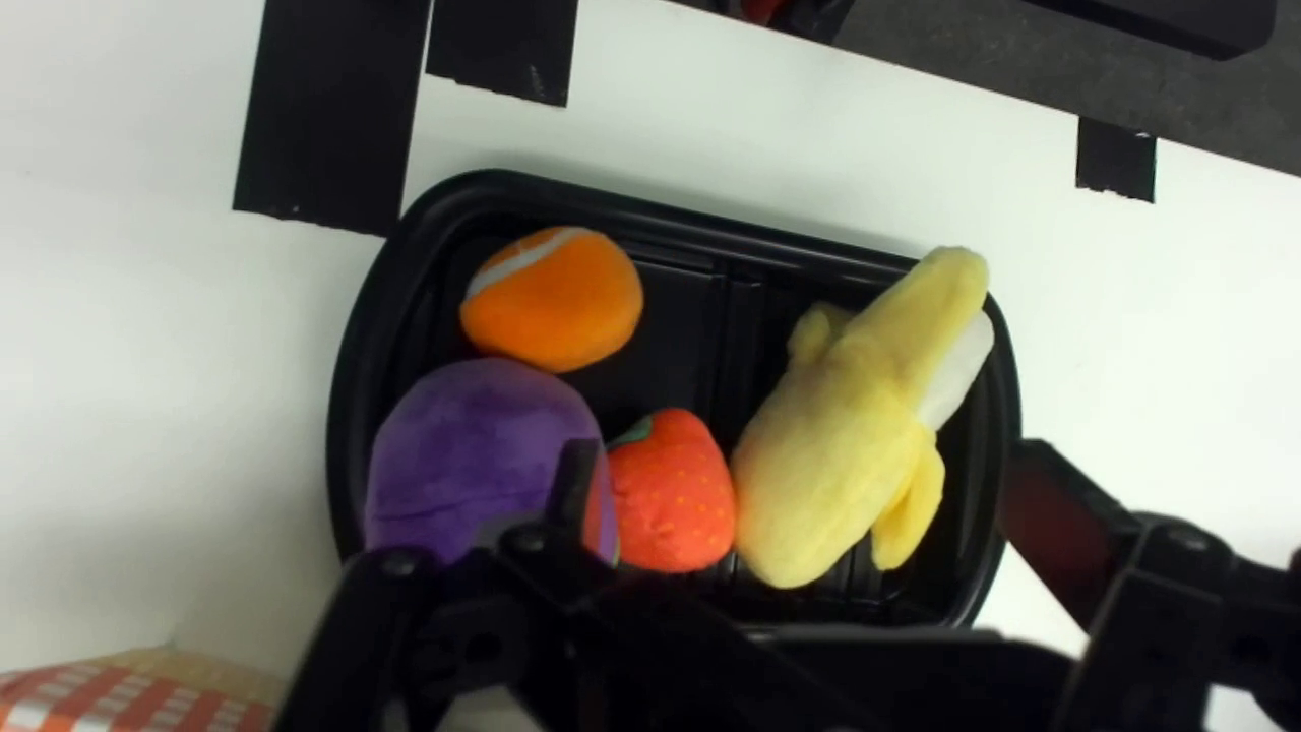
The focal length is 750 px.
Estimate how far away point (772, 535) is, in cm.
24.6
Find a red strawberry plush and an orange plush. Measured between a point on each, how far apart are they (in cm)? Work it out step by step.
Red strawberry plush: pixel (672, 498), depth ≈ 23.0 cm
Orange plush: pixel (553, 304), depth ≈ 22.1 cm
Difference in the image plane ≈ 6.9 cm
Depth difference = 23.0 - 22.1 = 0.9 cm
Total distance = √(difference in the image plane² + depth difference²) = √(6.9² + 0.9²) = 7.0 cm
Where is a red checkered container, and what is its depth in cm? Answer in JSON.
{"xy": [132, 702], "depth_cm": 16.2}
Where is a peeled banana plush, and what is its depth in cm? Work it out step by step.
Location: (824, 456)
Opposite edges: (770, 586), (937, 248)
Size in the image = √((937 - 770)² + (586 - 248)²) = 377 px
True size ≈ 12.5 cm
Depth = focal length · true size / size in the image = 750 · 12.5 / 377 = 24.9 cm
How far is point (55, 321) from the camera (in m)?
0.224
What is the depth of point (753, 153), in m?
0.297
